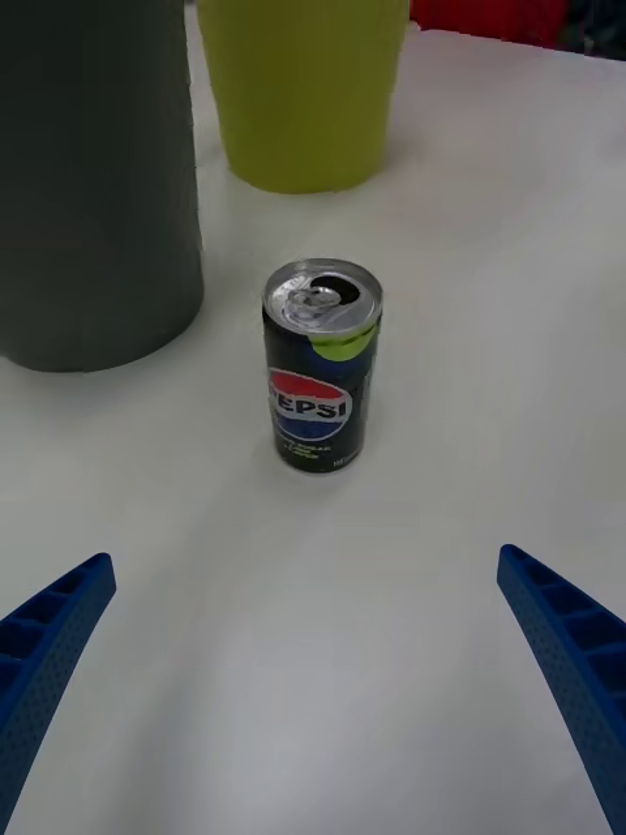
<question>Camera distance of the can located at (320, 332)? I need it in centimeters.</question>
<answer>Roughly 20.5 centimeters from the viewpoint.</answer>
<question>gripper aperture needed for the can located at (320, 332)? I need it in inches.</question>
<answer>1.9 inches, roughly.</answer>
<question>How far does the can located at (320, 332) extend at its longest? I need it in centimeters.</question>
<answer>Somewhere around 11.1 centimeters.</answer>
